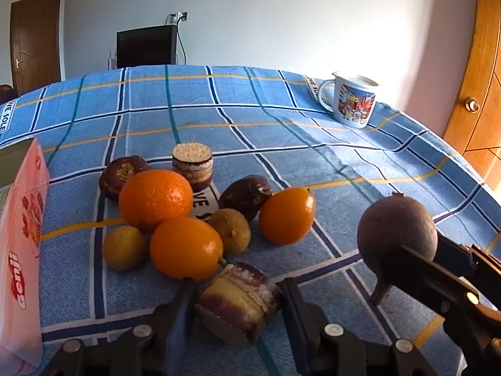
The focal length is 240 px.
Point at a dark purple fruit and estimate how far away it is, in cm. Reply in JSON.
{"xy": [245, 195], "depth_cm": 15.2}
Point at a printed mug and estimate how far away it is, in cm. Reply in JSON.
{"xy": [354, 95], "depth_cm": 36.0}
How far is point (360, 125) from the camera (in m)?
0.41
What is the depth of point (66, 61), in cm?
249.3
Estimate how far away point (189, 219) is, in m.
0.12
